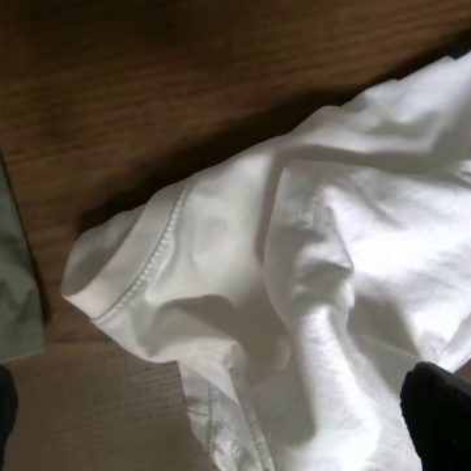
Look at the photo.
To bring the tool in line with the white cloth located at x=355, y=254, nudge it right.
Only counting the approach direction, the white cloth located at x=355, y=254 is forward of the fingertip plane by 83mm.
